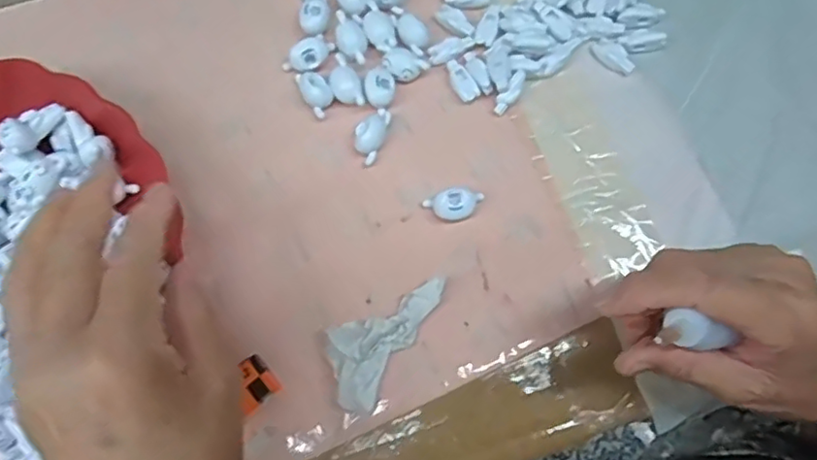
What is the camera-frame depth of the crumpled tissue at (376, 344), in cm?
31.2
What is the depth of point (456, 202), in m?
0.32
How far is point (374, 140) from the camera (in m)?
0.34
